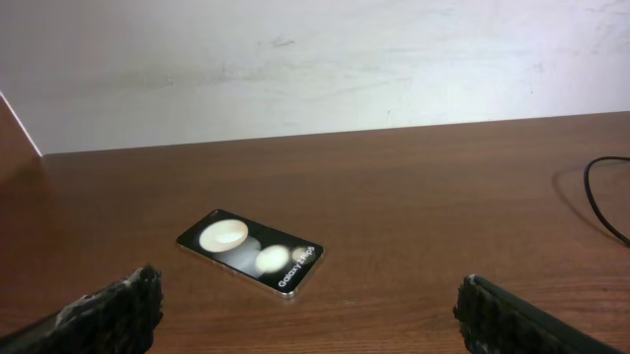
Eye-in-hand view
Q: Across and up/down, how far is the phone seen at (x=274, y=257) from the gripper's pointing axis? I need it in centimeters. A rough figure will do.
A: left: 4 centimeters / down: 15 centimeters
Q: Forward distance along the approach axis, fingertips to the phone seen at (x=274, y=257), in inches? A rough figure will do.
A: 8 inches
